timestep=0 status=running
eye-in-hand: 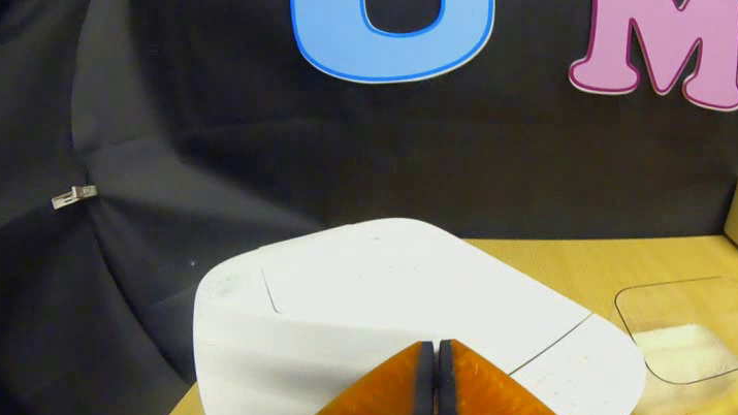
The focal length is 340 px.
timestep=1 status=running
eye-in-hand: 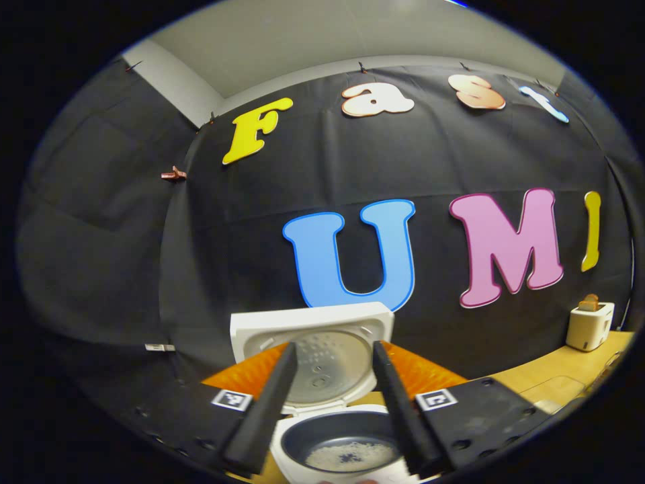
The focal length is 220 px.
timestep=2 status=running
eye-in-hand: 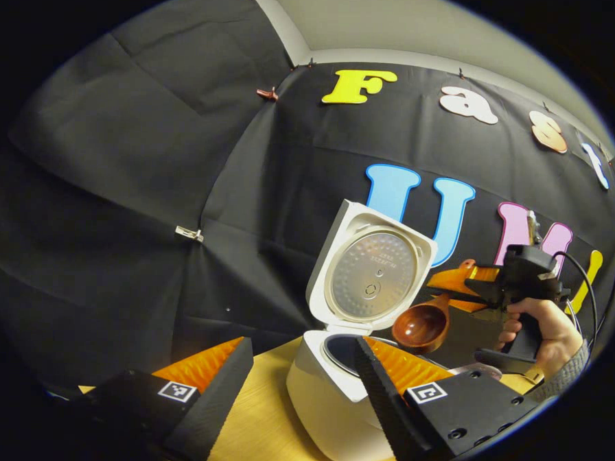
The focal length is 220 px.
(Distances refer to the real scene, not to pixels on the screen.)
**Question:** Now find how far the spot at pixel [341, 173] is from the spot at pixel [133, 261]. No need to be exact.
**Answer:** That's roughly 68 centimetres.

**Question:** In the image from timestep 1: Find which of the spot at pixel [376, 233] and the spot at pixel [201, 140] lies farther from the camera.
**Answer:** It's the spot at pixel [201, 140].

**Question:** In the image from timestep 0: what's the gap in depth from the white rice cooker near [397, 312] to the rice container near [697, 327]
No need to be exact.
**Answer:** Roughly 7 centimetres farther from the camera.

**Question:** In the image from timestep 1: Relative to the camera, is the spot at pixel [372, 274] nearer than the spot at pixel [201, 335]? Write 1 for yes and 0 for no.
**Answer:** 1

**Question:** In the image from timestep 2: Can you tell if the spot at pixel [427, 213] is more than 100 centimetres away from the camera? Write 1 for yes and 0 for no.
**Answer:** 0

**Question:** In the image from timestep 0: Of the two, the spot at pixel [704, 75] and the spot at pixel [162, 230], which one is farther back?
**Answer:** The spot at pixel [162, 230], by depth.

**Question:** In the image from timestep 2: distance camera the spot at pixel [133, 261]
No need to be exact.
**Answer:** The spot at pixel [133, 261] sits about 44 centimetres away.

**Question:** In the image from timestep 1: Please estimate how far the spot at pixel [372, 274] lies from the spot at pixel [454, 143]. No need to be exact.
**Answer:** roughly 47 centimetres

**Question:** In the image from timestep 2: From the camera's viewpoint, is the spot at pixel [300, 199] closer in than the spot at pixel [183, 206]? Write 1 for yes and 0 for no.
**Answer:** 0

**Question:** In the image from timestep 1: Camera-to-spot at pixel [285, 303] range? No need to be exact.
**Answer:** 55 centimetres.

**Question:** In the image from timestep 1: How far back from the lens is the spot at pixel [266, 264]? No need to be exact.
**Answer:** 58 centimetres or so.

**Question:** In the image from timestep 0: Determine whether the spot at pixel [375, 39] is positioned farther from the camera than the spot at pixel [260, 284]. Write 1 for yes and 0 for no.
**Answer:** 1

